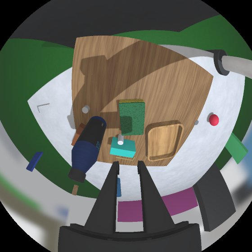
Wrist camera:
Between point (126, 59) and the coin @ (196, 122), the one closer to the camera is point (126, 59).
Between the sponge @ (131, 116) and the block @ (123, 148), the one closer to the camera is the sponge.
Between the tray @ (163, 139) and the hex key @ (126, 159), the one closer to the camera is the tray.
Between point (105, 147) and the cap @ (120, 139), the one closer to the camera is the cap @ (120, 139).
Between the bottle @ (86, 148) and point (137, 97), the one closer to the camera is the bottle @ (86, 148).
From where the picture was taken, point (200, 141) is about 305 mm away.
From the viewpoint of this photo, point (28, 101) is 195 mm away.
